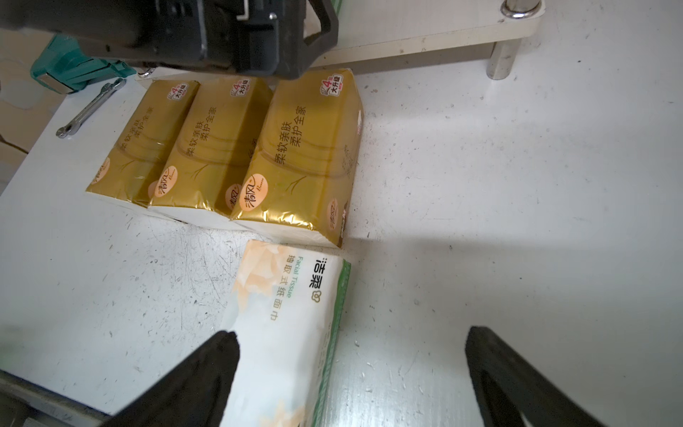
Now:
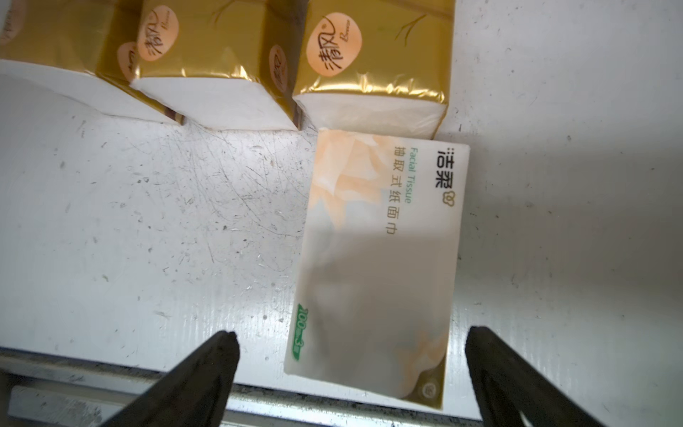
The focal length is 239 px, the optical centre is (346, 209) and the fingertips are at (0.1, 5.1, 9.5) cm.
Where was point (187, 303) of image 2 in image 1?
[156, 361]
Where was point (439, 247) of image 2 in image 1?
[302, 334]
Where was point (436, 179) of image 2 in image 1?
[311, 280]
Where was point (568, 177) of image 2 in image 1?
[449, 280]
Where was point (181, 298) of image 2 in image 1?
[154, 356]
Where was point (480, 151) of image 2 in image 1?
[380, 254]
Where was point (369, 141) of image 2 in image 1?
[274, 250]
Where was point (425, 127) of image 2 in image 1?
[321, 239]
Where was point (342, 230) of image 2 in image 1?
[243, 314]
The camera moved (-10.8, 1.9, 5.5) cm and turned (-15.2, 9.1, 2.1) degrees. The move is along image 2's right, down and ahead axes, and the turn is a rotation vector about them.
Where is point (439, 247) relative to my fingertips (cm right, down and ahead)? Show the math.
In image 1: (302, 334)
Lens distortion: small
Corrected for the turn = (302, 334) rotated by (15.2, -9.1, -2.1) degrees = (271, 267)
Parallax in x = 271 - 439 = -168 px
Pixels from centre = 271 - 346 = -75 px
Depth = (focal length * move right - pixels from centre * move ahead) / parallax = (239 * (-10.8) - (-75) * 5.5) / (-168) = (-2581.2 - (-412.5)) / (-168) = -2168.7 / (-168) = 12.9 cm
Right of the camera ≈ 5.0 cm
Down from the camera ≈ 1.9 cm
Offset = (right, down, depth) - fingertips = (5.0, 1.9, 12.9) - (0.1, 5.1, 9.5) = (4.9, -3.2, 3.4) cm
Between the fingers? no
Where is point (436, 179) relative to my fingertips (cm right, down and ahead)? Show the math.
In image 1: (311, 280)
Lens distortion: small
Corrected for the turn = (311, 280) rotated by (15.2, -9.1, -2.1) degrees = (275, 218)
Parallax in x = 275 - 436 = -161 px
Pixels from centre = 275 - 346 = -71 px
Depth = (focal length * move right - pixels from centre * move ahead) / parallax = (239 * (-10.8) - (-71) * 5.5) / (-161) = (-2581.2 - (-390.5)) / (-161) = -2190.7 / (-161) = 13.6 cm
Right of the camera = (x - centre x) * depth / focal length = (436 - 346) * 13.6 / 239 = 5.1 cm
Down from the camera = (y - centre y) * depth / focal length = (179 - 209) * 13.6 / 239 = -1.7 cm
Offset = (right, down, depth) - fingertips = (5.1, -1.7, 13.6) - (0.1, 5.1, 9.5) = (5.0, -6.8, 4.1) cm
Between the fingers? no
